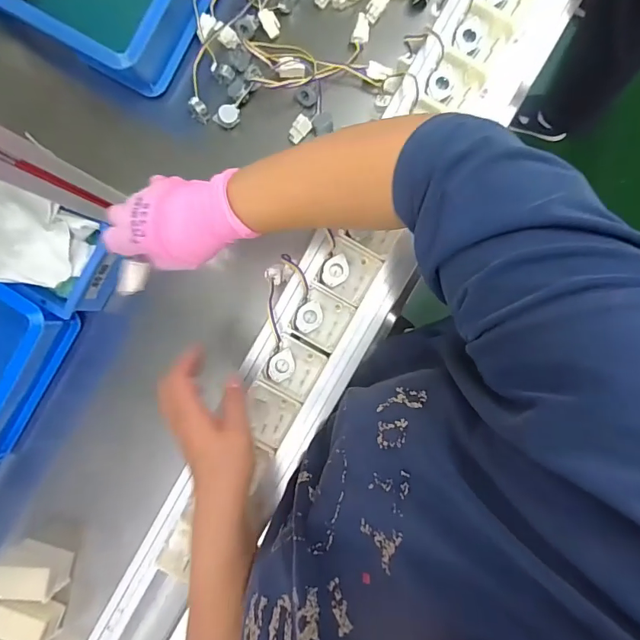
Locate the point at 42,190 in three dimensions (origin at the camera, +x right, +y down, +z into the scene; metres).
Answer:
(-0.259, -0.120, 0.406)

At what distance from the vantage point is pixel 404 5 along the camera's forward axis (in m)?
0.558

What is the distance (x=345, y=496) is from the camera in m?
0.286

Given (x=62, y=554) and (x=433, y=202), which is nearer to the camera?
(x=433, y=202)

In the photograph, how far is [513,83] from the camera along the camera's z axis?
42.5cm

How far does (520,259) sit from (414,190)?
3.44 inches

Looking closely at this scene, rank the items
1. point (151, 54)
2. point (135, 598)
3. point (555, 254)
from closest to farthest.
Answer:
1. point (555, 254)
2. point (135, 598)
3. point (151, 54)

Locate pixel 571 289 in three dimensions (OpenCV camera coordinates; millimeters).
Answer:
(105, -13, 182)

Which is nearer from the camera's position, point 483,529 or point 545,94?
point 483,529

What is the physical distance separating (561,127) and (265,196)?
4.148 ft

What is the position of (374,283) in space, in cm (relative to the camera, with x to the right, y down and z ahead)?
(5.3, -3.5, 42.7)

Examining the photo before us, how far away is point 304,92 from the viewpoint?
548 mm

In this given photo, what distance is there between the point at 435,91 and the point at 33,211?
1.483ft

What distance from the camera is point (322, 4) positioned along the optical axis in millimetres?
555

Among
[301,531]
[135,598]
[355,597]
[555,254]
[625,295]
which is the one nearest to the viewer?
[625,295]

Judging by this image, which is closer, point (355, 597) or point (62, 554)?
point (355, 597)

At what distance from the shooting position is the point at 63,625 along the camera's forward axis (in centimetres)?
58.5

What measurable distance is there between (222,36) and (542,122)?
1.058 meters

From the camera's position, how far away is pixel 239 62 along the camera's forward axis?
55.7 centimetres

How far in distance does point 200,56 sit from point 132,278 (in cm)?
34.0

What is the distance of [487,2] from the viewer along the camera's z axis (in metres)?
0.409

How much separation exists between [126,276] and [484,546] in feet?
1.176

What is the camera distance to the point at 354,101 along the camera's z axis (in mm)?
590
